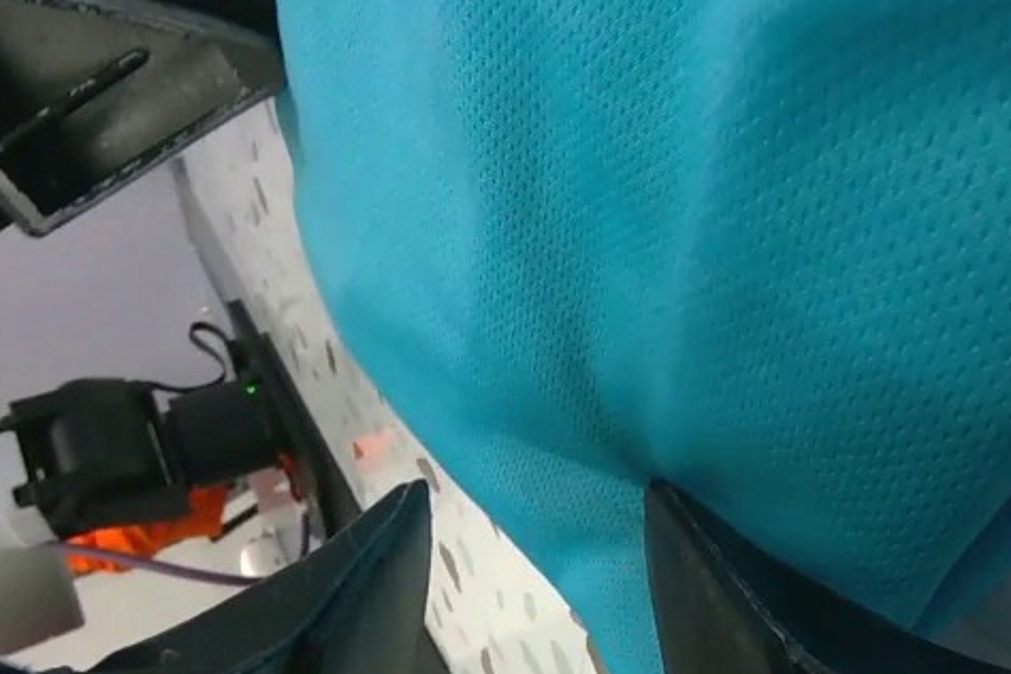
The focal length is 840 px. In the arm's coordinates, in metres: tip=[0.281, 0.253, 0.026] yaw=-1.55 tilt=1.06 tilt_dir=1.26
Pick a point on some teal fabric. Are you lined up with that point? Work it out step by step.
Teal fabric: at (790, 199)
Going straight down, the gripper lands at: (590, 485)
Gap right in the image ≈ 0.033 m
Gap up in the image ≈ 0.064 m
Image right, in the arm's axes = (cos(yaw), sin(yaw)) = (cos(-1.55), sin(-1.55)) = (0.021, -1.000)
Image up, in the arm's axes = (-sin(yaw), cos(yaw)) = (1.000, 0.021)
Move = gap right * image right + gap up * image up = 0.033 * (0.021, -1.000) + 0.064 * (1.000, 0.021) = (0.065, -0.032) m
Goal = tip + move = (0.281, 0.253) + (0.065, -0.032) = (0.346, 0.221) m
Length of the move = sqrt(0.065^2 + (-0.032)^2) = 0.072 m
Lined up (within 0.02 m)? 0.072 >= 0.02, so no
